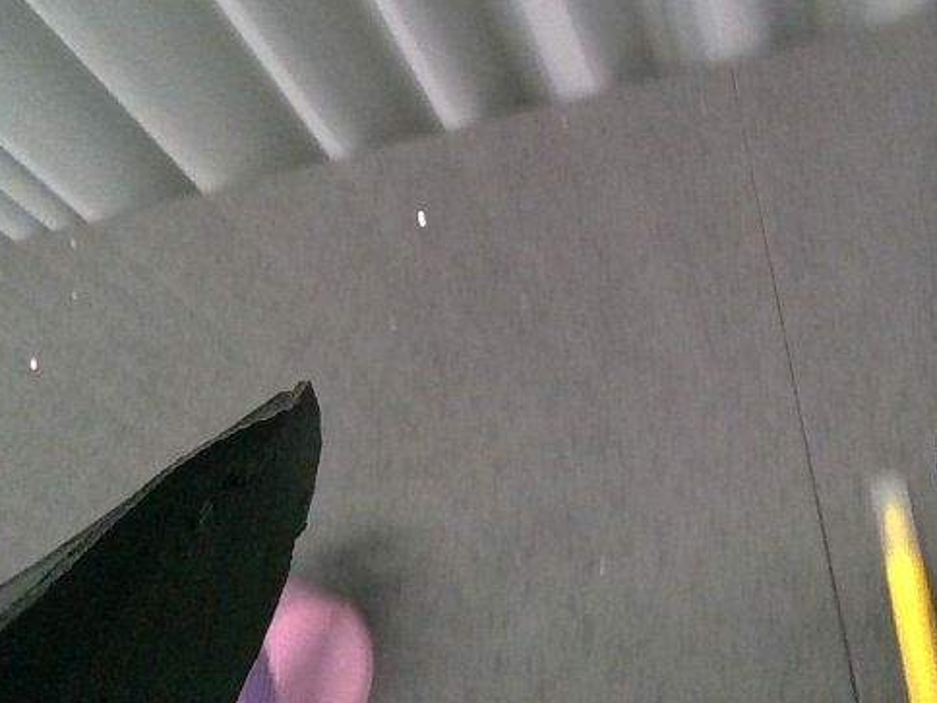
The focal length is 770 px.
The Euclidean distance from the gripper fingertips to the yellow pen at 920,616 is 27 cm.
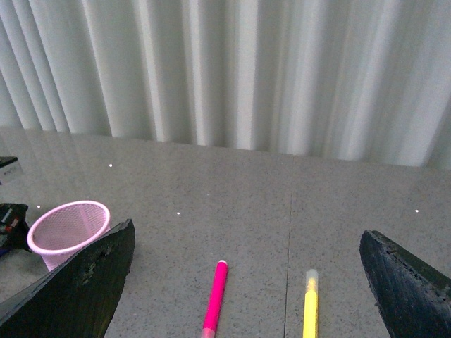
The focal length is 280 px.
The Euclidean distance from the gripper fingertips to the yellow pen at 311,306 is 28 cm.
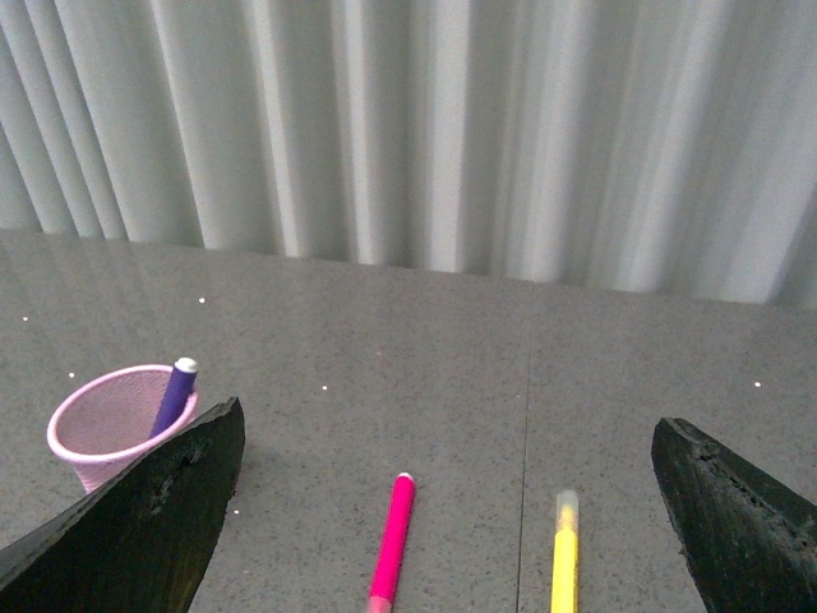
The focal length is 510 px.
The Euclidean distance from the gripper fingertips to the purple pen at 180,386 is 27 cm.
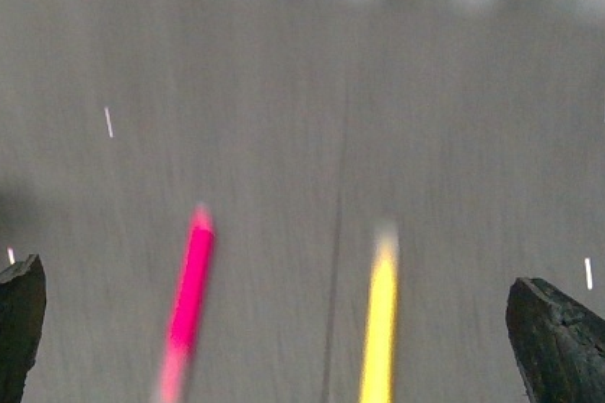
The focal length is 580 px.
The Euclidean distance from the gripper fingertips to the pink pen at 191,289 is 24 cm.
